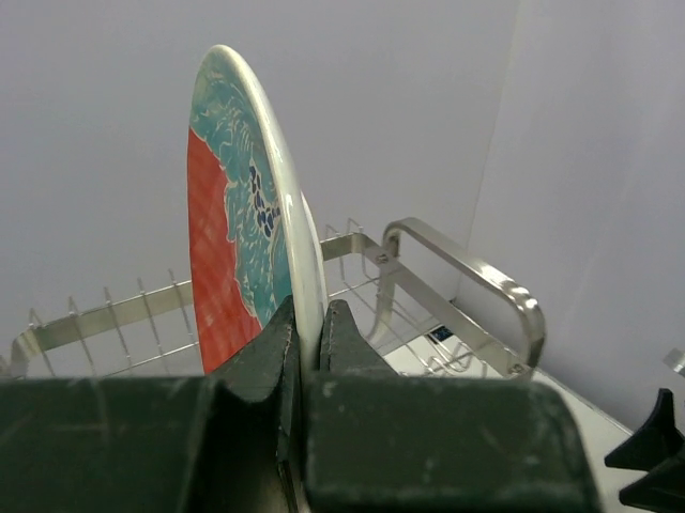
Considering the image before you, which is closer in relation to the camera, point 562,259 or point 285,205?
point 285,205

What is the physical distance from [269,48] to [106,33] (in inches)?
6.58

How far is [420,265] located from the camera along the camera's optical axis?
0.841 m

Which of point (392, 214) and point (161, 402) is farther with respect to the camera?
point (392, 214)

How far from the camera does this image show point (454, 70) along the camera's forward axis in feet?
2.129

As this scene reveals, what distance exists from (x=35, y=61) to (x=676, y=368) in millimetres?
725

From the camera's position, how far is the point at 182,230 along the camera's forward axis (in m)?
0.510

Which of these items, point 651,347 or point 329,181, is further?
point 651,347

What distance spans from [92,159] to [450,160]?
55.8 centimetres

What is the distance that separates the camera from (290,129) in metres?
0.538

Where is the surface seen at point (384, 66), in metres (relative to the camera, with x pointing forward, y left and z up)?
(0.574, -0.069, 0.267)

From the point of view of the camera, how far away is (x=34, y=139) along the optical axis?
0.390 m

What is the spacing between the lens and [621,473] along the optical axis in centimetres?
63.4

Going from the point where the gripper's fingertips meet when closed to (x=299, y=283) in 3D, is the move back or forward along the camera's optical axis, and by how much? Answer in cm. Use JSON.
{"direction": "back", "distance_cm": 3.7}

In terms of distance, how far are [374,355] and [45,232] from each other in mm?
455

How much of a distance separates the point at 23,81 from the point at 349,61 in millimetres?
356

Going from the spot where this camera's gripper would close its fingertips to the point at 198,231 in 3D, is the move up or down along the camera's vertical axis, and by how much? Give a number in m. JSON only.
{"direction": "up", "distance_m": 0.036}

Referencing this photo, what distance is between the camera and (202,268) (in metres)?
0.272

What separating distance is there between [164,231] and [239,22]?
0.247m

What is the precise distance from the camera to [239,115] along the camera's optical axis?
0.184 meters

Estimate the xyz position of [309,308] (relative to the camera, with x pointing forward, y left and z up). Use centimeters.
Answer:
(11.2, 0.6, -1.3)

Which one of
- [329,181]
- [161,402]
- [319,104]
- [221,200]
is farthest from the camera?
[329,181]

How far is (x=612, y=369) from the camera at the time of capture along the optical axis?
2.396ft

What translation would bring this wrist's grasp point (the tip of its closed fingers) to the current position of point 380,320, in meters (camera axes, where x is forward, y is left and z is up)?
(0.390, -0.064, -0.060)

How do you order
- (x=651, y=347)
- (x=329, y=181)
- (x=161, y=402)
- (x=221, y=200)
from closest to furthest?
(x=161, y=402) < (x=221, y=200) < (x=329, y=181) < (x=651, y=347)

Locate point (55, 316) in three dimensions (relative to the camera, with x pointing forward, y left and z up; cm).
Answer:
(46.9, 31.5, -6.4)

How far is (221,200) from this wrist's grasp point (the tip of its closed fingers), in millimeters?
120
